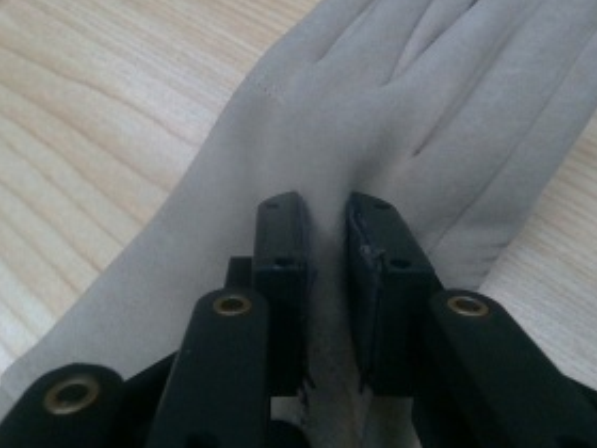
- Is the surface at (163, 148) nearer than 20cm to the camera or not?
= Yes
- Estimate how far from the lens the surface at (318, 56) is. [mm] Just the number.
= 128
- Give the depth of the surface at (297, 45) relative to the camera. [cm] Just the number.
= 12.8
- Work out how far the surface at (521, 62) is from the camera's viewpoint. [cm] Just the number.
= 12.6
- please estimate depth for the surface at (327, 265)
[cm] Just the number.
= 9.8
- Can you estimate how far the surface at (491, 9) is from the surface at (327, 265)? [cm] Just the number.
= 9.4
